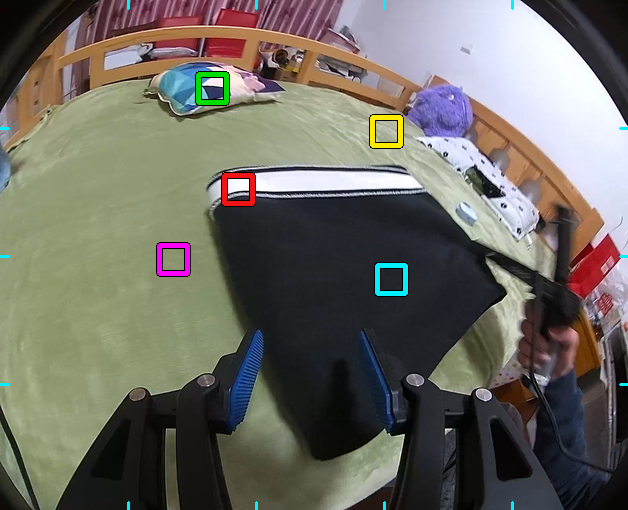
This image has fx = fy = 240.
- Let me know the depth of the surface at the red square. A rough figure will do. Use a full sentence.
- Looking through the camera, the surface at the red square is about 9 in away.
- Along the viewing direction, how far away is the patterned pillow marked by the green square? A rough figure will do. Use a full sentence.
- The estimated depth of the patterned pillow marked by the green square from the camera is 17 in.
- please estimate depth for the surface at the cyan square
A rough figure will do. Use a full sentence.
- The surface at the cyan square has a depth from the camera of 9 in.
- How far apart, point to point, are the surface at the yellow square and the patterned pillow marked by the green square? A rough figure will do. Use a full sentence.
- Taking depth into account, the surface at the yellow square and the patterned pillow marked by the green square are 26 in apart.
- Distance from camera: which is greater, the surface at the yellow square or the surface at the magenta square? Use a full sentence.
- Ranking the surface at the yellow square and the surface at the magenta square by depth, the farther comes out as the surface at the yellow square.
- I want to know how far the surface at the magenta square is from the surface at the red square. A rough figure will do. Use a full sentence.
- The distance separating the surface at the magenta square and the surface at the red square is roughly 4 in.
